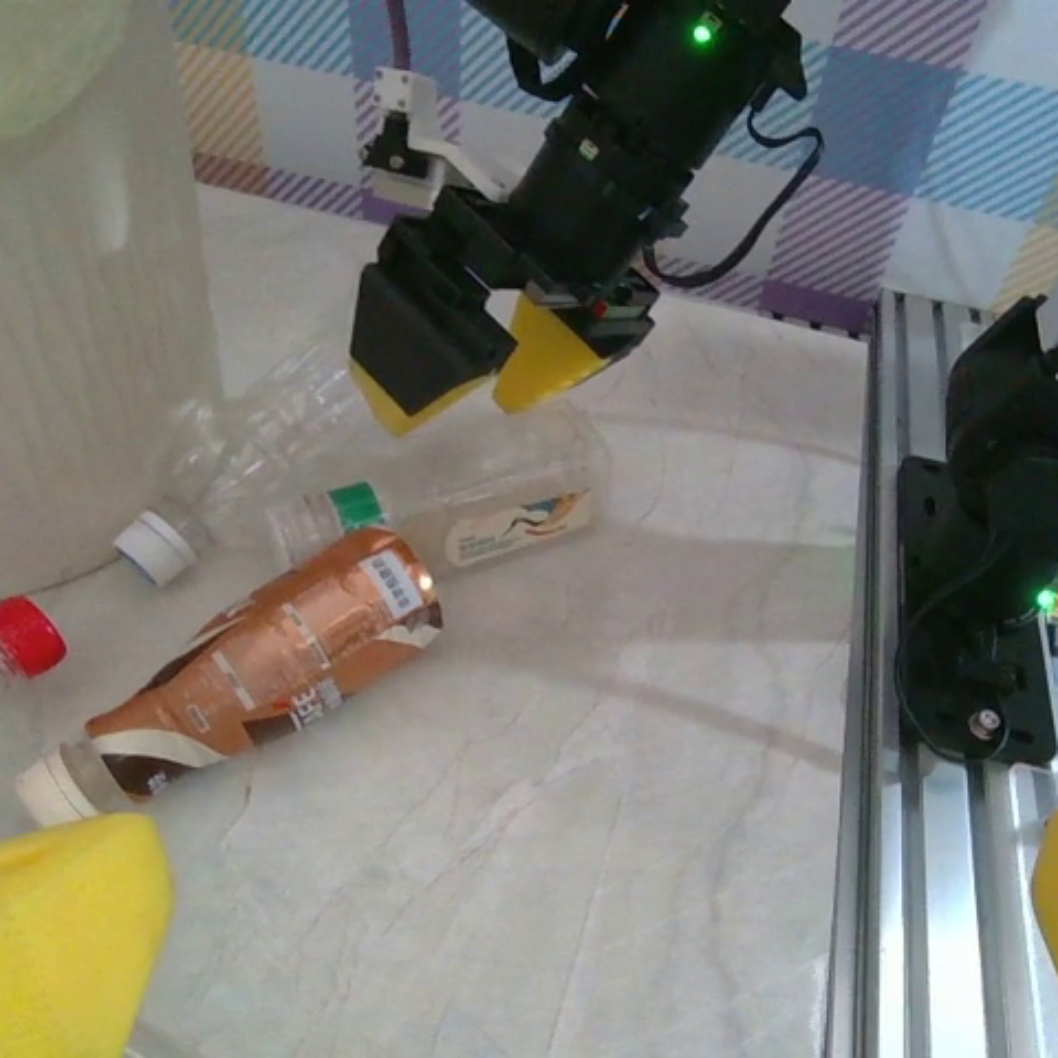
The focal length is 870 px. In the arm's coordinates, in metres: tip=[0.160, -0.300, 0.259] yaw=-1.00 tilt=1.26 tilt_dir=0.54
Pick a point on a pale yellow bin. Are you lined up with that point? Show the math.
Pale yellow bin: at (34, 331)
Where the gripper would land if lowered straight down: below the image
Error right in the image ≈ -0.194 m
Error up in the image ≈ 0.230 m
Image right, in the arm's axes = (cos(yaw), sin(yaw)) = (cos(-1.00), sin(-1.00)) = (0.540, -0.841)
Image up, in the arm's axes = (-sin(yaw), cos(yaw)) = (0.841, 0.540)
Move = error right × image right + error up × image up = -0.194 × (0.540, -0.841) + 0.230 × (0.841, 0.540) = (0.089, 0.287) m
Target = tip + move = (0.160, -0.300) + (0.089, 0.287) = (0.249, -0.013) m
Distance to move = √(0.089² + 0.287²) = 0.300 m
Lined up (within 0.02 m)? 0.300 ≥ 0.02, so no
